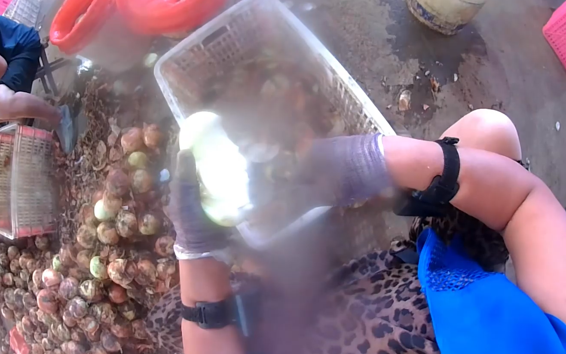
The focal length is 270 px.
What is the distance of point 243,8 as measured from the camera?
57.1 cm

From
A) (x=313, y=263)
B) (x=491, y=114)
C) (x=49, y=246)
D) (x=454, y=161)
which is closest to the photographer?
(x=454, y=161)

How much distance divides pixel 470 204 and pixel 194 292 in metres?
0.341

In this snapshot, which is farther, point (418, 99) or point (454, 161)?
point (418, 99)

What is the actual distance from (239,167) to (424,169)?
0.695 feet

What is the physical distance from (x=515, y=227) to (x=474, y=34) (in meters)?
0.988

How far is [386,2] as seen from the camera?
78.5 cm

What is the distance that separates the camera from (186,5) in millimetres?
488

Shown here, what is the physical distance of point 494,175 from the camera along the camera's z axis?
0.748 feet

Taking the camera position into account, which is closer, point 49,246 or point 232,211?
point 232,211

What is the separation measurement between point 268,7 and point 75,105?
100.7cm

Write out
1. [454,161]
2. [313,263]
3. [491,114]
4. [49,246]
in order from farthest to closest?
[49,246] > [313,263] > [491,114] > [454,161]

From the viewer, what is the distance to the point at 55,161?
848 millimetres

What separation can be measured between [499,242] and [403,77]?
644mm

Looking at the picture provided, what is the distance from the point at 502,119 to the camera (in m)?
0.278

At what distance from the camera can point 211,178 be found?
300 mm

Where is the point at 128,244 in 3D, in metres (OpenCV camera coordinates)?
(-0.531, 0.230, 0.776)

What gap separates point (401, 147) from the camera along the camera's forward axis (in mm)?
259

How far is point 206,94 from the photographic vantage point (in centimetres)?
78.5

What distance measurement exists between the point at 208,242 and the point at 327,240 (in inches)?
18.18

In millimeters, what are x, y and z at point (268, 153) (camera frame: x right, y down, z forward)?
(-35, -55, 618)

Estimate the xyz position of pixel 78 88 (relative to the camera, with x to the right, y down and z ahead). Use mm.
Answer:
(-972, -423, 927)

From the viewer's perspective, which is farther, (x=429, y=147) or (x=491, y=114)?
(x=491, y=114)
